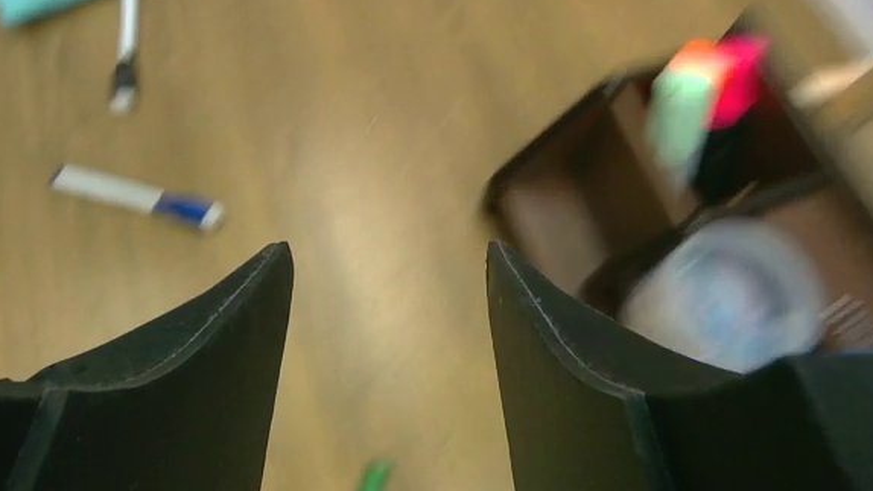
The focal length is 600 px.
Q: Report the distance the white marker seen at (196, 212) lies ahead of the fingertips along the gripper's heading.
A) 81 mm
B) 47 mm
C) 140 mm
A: C
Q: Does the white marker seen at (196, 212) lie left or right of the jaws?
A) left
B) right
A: A
